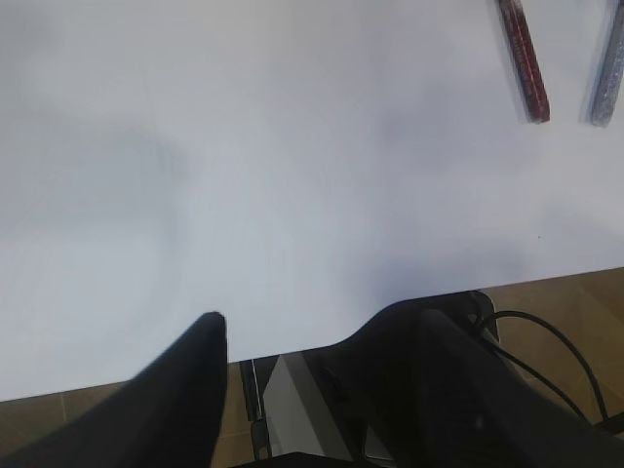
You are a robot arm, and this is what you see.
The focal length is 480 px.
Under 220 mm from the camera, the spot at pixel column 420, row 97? no
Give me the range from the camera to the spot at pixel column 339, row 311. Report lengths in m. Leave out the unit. 0.358
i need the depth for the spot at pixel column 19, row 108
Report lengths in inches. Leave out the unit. 12.6
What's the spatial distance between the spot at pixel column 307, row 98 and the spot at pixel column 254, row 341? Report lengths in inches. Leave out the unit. 7.1
